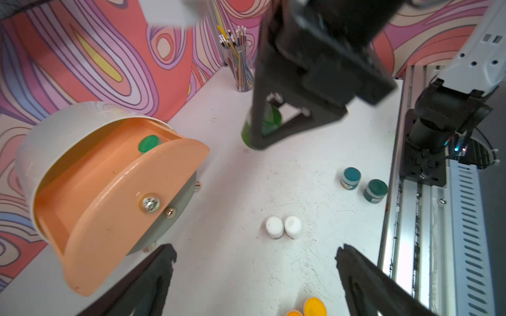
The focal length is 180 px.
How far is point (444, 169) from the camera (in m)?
0.346
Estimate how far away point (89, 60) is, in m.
0.484
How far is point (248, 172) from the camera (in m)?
0.458
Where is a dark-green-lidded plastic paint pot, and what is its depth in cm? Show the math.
Location: (376, 189)
Edge pixels: (369, 201), (382, 181)
Span in pixels = sqrt((382 - 369)^2 + (201 - 181)^2) = 24 px
Actual span: about 4.4 cm
Distance from the camera = focal length * actual span / span in pixels = 180 * 4.4 / 24 = 33.0 cm
